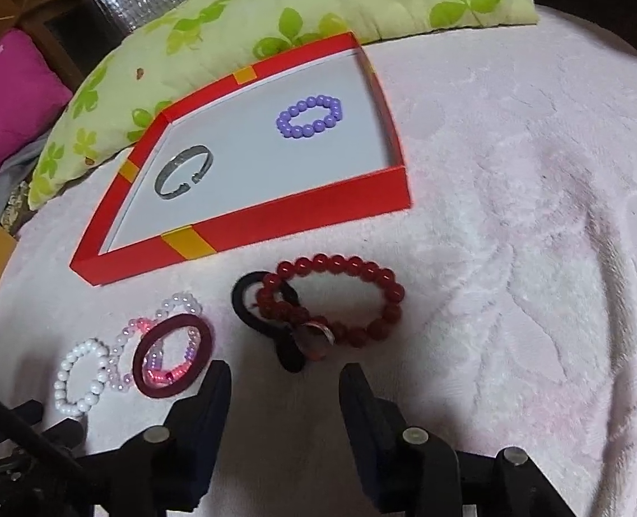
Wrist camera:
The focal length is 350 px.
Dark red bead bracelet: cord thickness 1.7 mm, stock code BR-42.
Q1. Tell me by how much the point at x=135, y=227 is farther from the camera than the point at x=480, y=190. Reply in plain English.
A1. The point at x=135, y=227 is farther from the camera than the point at x=480, y=190 by 3.8 inches.

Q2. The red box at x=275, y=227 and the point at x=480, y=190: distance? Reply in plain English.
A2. The real-world distance between the red box at x=275, y=227 and the point at x=480, y=190 is approximately 4.8 inches.

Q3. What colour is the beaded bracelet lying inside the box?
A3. Purple

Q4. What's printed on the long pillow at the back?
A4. Green leaves or flowers

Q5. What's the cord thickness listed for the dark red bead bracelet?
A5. 1.7 mm

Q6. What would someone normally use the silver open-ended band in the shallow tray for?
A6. Wearing on the wrist as a bracelet

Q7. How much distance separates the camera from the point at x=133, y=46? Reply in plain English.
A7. Looking through the camera, the point at x=133, y=46 is about 16.3 inches away.

